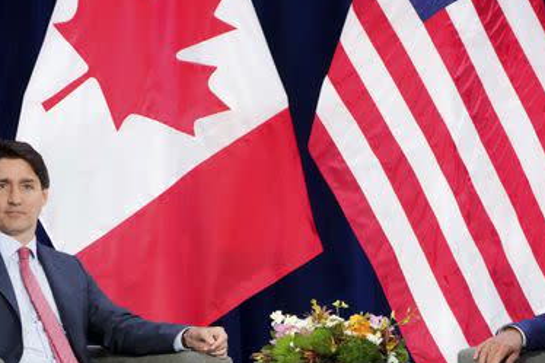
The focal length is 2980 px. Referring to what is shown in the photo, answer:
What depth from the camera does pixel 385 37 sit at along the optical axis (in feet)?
34.0

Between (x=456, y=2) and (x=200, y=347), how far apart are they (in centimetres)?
264

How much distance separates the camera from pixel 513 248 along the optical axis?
1022 cm

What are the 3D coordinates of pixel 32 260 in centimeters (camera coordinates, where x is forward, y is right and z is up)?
(856, -69, -23)

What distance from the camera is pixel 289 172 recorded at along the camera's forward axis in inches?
406

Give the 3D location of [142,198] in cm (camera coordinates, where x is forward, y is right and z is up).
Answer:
(1006, -44, -6)

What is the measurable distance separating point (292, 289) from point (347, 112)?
3.53 ft

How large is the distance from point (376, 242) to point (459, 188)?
346 millimetres

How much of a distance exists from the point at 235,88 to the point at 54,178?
2.40 feet

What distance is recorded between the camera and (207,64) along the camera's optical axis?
10253 mm

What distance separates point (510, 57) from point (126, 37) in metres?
1.34

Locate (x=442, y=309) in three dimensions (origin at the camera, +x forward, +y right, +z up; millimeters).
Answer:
(10170, 580, -438)

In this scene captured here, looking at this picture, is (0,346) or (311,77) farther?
(311,77)

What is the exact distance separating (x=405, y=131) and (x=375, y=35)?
36 centimetres

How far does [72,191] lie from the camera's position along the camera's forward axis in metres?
10.00

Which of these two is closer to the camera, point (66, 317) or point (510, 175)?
point (66, 317)

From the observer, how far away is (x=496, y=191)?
10.3 meters

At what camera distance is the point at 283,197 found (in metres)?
10.3

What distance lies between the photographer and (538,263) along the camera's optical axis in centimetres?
1021

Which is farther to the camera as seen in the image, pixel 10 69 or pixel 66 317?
pixel 10 69

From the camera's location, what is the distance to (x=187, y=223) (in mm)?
10166
